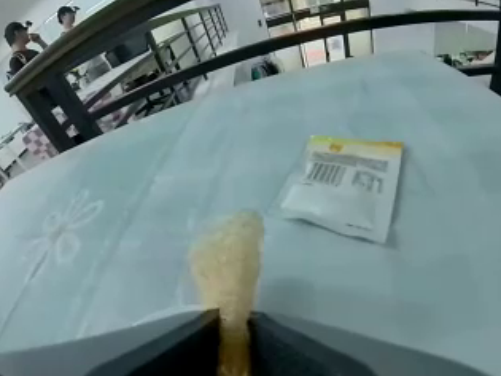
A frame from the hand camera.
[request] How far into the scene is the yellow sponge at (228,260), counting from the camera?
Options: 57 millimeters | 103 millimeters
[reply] 103 millimeters
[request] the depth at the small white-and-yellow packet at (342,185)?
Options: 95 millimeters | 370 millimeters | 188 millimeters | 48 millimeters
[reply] 188 millimeters
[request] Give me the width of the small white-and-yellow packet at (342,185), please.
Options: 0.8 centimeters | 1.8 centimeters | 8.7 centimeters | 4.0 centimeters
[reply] 8.7 centimeters
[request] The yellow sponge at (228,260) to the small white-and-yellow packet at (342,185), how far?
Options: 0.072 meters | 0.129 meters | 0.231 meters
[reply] 0.129 meters
